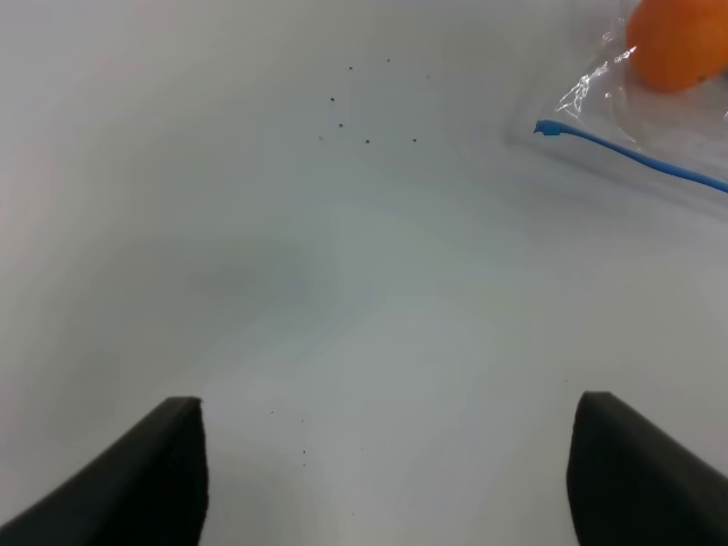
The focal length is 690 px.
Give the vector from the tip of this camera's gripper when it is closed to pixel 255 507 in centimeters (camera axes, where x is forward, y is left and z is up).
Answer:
(21.8, 6.0, -8.4)

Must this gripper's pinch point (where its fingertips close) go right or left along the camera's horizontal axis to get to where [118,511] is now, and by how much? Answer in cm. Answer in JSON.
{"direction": "left", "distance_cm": 3.5}

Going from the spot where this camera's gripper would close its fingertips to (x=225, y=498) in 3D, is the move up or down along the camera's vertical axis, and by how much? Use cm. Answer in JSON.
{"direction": "down", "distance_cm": 8.0}

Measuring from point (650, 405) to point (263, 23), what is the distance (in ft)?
1.298

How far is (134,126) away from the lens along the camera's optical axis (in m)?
0.489

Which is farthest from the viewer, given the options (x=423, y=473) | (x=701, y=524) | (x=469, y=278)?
(x=469, y=278)

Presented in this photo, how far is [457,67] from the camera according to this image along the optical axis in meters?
0.533

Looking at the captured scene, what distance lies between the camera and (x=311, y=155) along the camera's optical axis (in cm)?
48.5

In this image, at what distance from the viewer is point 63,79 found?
1.665ft

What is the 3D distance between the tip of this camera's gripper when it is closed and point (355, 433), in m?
0.250

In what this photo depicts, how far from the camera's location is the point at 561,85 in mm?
530

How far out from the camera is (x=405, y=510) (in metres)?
0.344

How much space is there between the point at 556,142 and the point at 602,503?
0.429 metres

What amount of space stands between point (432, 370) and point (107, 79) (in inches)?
12.75

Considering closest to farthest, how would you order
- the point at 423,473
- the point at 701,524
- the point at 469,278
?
1. the point at 701,524
2. the point at 423,473
3. the point at 469,278

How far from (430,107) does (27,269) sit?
0.294 meters

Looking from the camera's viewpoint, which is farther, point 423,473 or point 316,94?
point 316,94

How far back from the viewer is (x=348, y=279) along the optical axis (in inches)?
16.86

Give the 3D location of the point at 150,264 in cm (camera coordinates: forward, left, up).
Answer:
(42.9, 13.6, 0.8)

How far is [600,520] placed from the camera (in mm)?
111

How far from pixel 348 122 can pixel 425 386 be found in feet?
0.702

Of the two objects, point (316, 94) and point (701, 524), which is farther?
point (316, 94)

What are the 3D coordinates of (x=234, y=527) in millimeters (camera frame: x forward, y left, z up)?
(336, 65, -121)

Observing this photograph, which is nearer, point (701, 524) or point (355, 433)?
point (701, 524)

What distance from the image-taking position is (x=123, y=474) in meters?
0.093

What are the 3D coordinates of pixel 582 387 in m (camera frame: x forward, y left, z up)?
(0.389, -0.119, -0.062)

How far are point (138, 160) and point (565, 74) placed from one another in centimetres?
32.4
